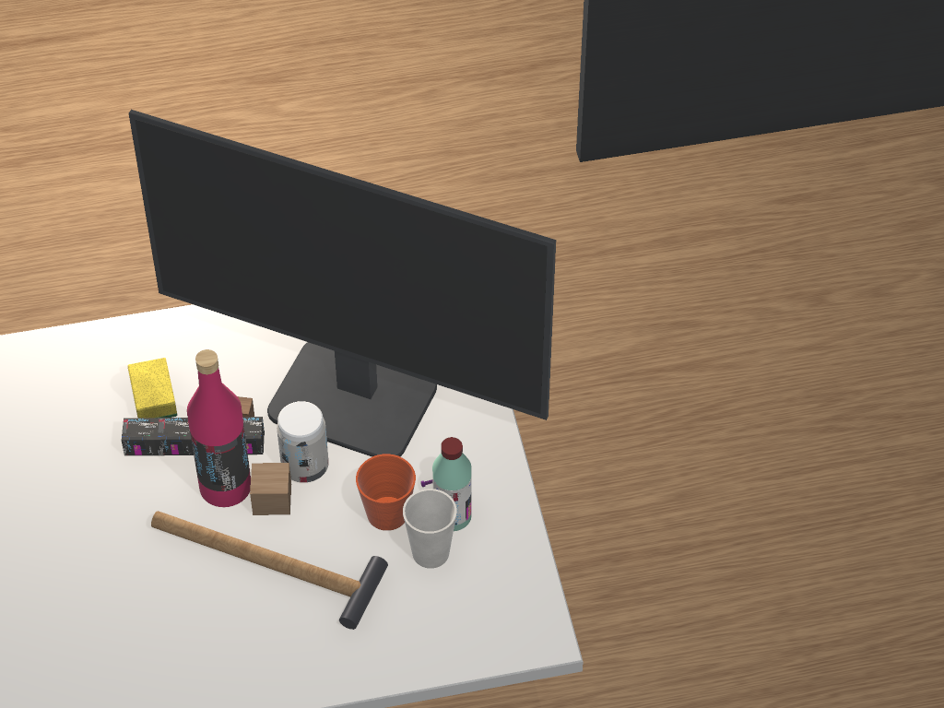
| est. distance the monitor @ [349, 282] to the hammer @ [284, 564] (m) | 0.41 |
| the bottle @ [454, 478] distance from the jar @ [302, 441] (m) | 0.23 |
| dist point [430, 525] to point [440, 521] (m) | 0.02 |
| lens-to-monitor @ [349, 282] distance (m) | 3.19 |
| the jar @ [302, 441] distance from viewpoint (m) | 3.24 |
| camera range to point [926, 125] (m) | 4.63 |
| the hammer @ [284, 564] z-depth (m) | 3.20 |
